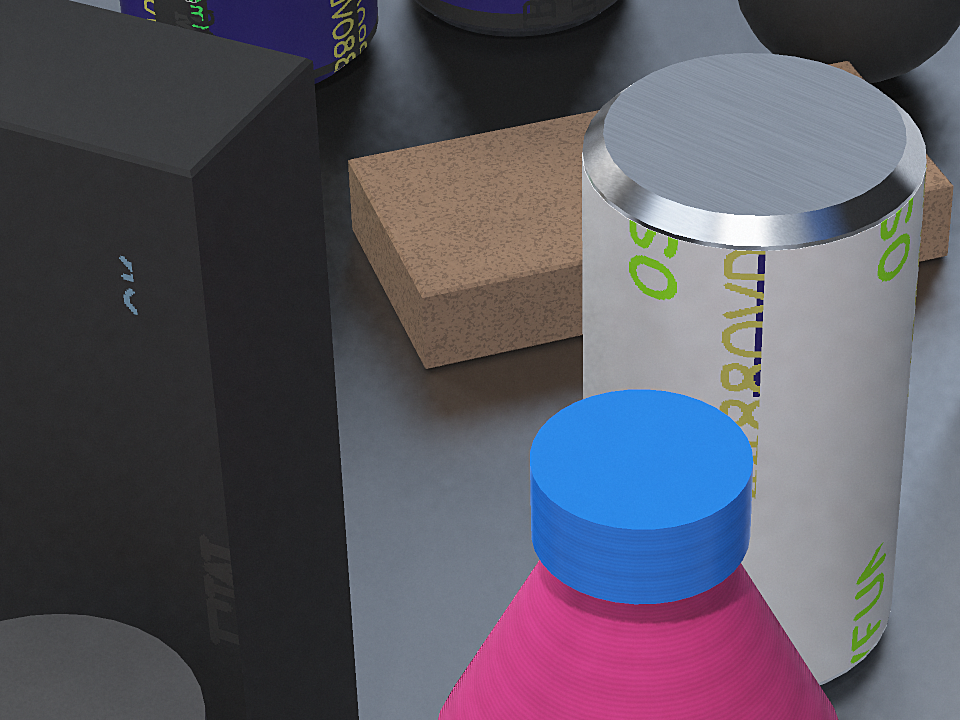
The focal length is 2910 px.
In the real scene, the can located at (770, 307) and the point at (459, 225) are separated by 0.18 meters, point to point.
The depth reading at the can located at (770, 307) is 0.54 meters.
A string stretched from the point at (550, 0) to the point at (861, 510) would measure 0.27 meters.
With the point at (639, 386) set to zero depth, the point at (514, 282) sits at 0.13 meters.
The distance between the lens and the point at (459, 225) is 0.71 meters.
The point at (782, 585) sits 0.58 meters from the camera.
